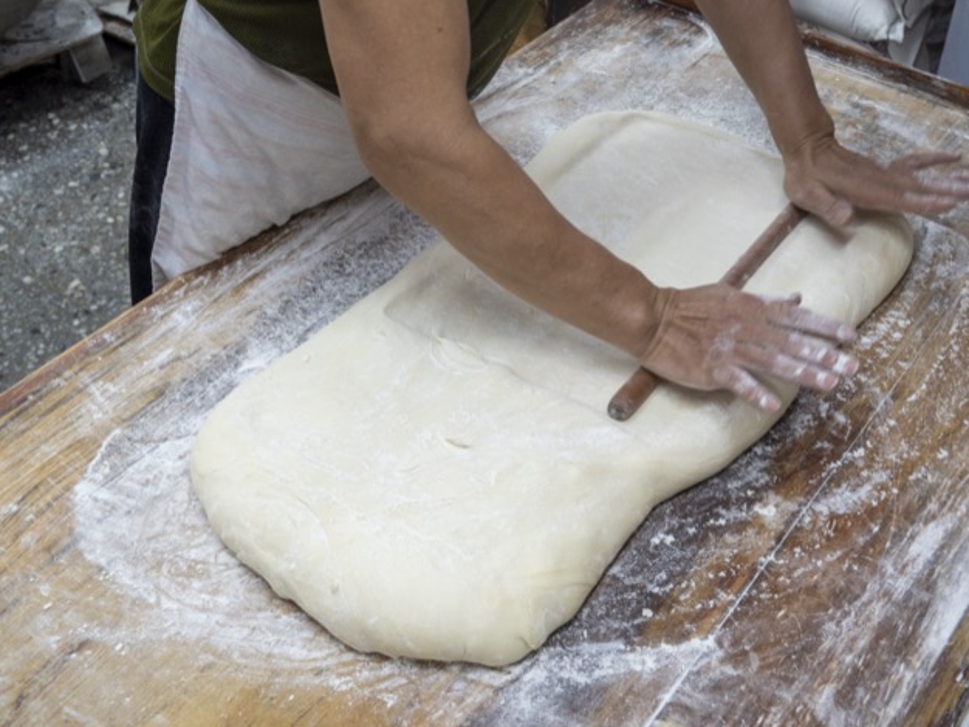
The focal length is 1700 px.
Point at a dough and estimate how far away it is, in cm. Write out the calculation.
Location: (506, 410)
Endpoints: (271, 583), (897, 218)
Size in pixels = √((897 - 271)² + (583 - 218)²) = 725 px
Actual size ≈ 65.4 cm
Depth = focal length × actual size / size in pixels = 1700 × 65.4 / 725 = 153.4 cm
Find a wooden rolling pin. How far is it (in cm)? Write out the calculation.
Location: (729, 279)
Endpoints: (612, 416), (797, 208)
Size in pixels = √((797 - 612)² + (416 - 208)²) = 278 px
Actual size ≈ 27.7 cm
Depth = focal length × actual size / size in pixels = 1700 × 27.7 / 278 = 169.4 cm
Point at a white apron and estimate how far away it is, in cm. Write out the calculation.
Location: (243, 147)
Endpoints: (212, 259), (265, 64)
Size in pixels = √((265 - 212)² + (259 - 64)²) = 202 px
Actual size ≈ 20.8 cm
Depth = focal length × actual size / size in pixels = 1700 × 20.8 / 202 = 175.0 cm
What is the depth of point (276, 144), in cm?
174.5
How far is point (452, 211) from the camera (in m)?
1.481
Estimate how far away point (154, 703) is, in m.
1.373
